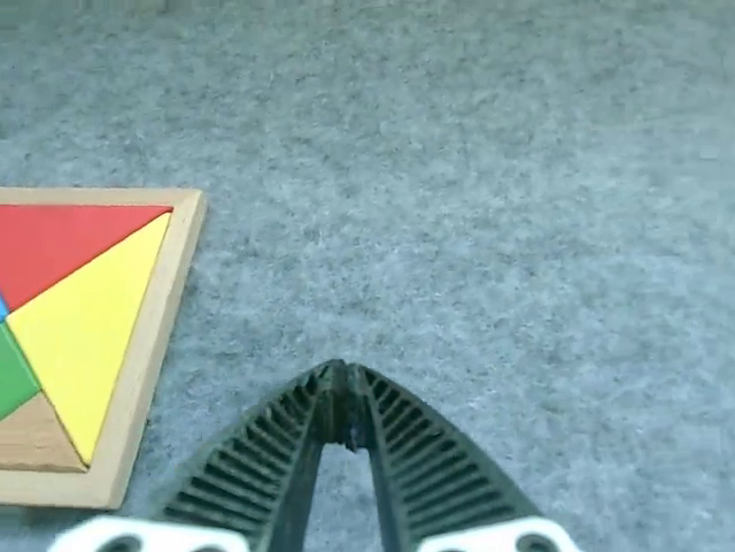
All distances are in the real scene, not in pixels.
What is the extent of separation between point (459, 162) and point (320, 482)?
138 millimetres

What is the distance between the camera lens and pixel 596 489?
15.6cm

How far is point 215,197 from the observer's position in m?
0.221

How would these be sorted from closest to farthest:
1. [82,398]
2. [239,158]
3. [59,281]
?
[82,398] → [59,281] → [239,158]

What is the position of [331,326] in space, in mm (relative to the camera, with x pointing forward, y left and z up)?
(188, 18, -18)

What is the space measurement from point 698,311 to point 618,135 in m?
0.085

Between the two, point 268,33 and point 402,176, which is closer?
point 402,176

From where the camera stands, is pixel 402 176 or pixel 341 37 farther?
pixel 341 37

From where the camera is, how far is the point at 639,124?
0.743 ft

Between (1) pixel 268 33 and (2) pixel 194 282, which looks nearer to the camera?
(2) pixel 194 282

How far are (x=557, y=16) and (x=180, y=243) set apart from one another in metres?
0.217

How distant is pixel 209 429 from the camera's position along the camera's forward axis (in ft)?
0.566

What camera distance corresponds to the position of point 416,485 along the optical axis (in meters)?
0.087

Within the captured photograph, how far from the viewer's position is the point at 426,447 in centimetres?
9.5

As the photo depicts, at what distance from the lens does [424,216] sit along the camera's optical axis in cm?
20.9

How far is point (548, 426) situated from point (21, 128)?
27.0 cm

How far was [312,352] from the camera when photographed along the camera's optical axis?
183mm

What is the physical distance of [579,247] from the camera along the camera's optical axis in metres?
0.198

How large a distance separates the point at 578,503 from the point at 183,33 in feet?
0.936

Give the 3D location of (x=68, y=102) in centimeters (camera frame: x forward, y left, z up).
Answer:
(25.6, 15.5, 8.6)

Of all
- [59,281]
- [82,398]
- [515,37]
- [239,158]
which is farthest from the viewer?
[515,37]

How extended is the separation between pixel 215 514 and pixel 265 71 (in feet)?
0.749

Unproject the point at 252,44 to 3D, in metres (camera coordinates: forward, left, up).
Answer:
(0.270, 0.067, 0.121)
